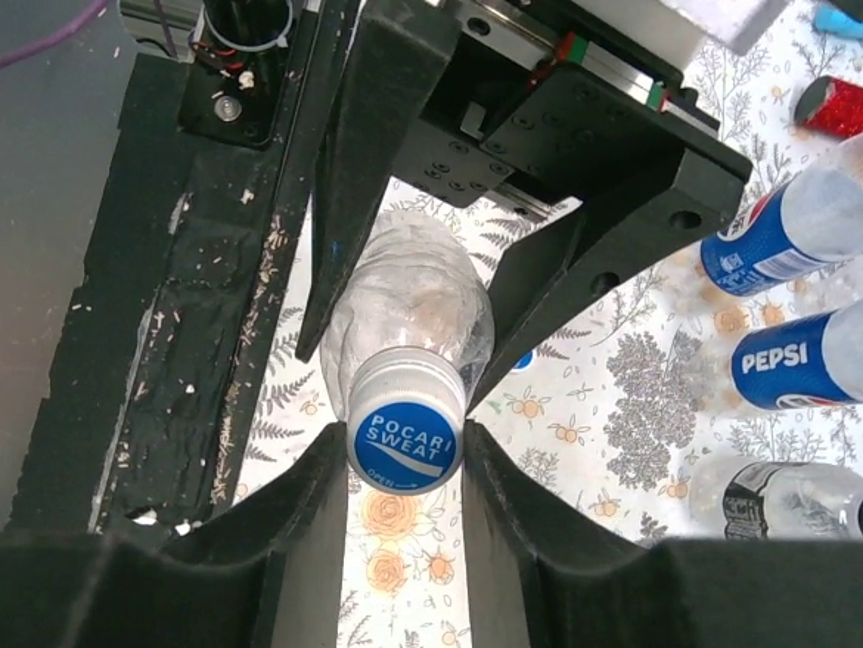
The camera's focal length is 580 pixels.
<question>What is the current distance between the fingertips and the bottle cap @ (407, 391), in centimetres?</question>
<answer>1.9 centimetres</answer>
